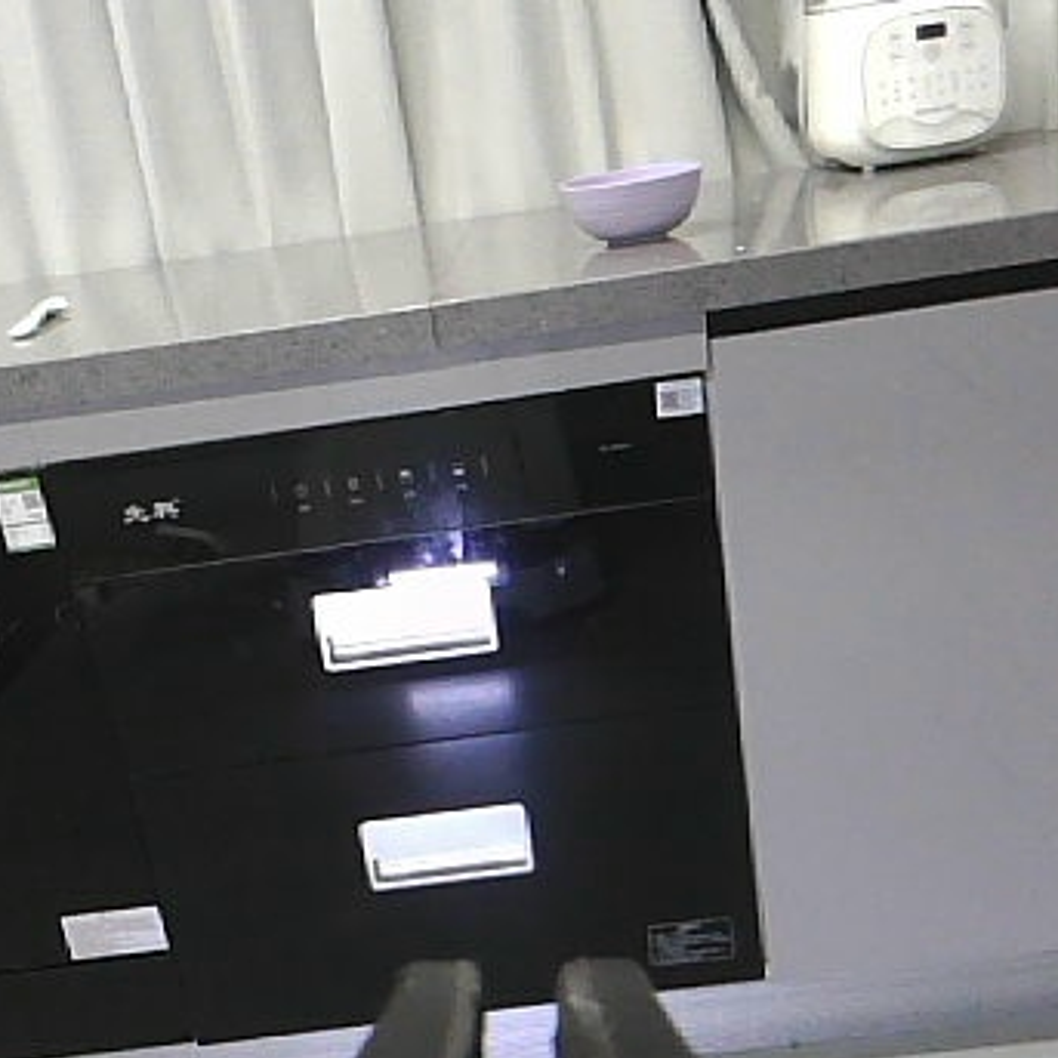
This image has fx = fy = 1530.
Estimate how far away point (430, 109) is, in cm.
181.5
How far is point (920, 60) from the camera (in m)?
1.57
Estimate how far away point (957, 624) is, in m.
1.38
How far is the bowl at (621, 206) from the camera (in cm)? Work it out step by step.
Physical span ≈ 11.0 cm
Opposite edges: (573, 215), (694, 193)
Apparent span = √((694 − 573)² + (215 − 193)²) = 123 px
Distance = focal length × physical span / apparent span = 1530 × 11.0 / 123 = 136.8 cm
